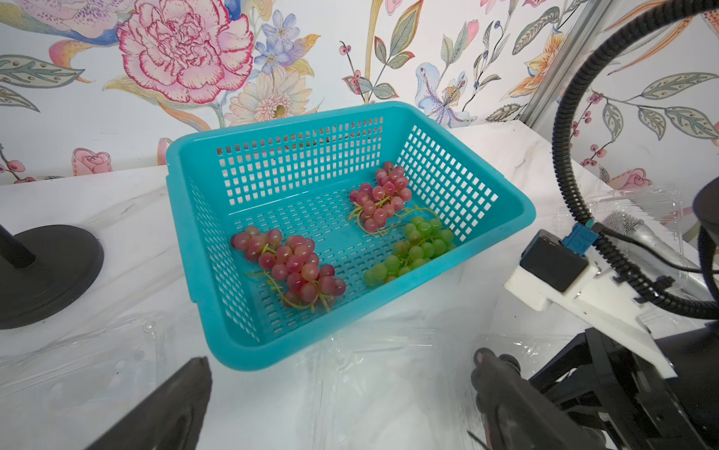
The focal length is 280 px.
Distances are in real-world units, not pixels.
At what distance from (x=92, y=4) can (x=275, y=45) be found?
7.75 inches

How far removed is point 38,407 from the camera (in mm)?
216

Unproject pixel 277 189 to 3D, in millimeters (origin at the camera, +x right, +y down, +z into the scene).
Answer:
(-118, -48, 386)

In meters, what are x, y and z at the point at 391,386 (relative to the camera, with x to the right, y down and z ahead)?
(0.030, 0.147, 0.276)

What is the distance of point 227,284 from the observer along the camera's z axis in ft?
0.799

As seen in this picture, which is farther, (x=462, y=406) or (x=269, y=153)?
(x=269, y=153)

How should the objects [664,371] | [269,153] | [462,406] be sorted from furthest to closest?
1. [269,153]
2. [462,406]
3. [664,371]

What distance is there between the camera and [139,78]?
0.333 m

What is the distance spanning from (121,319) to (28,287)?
0.090 meters

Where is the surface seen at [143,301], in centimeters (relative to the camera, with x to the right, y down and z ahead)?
(-22.9, 7.6, 28.2)

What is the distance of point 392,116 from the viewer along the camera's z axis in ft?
1.409

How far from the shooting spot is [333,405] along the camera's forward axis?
257 mm

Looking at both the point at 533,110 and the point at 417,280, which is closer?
the point at 417,280

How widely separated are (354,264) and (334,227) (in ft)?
0.199

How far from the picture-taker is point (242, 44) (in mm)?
358

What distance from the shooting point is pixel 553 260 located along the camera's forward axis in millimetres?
178

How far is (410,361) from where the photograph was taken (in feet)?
0.964

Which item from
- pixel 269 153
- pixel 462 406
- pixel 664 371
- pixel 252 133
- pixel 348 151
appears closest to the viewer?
pixel 664 371

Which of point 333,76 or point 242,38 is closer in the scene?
point 242,38

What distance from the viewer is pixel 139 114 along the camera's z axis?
14.19 inches

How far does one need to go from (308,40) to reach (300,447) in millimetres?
453

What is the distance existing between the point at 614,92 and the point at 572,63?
0.106 m

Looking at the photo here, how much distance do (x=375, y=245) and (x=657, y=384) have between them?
26.3 centimetres
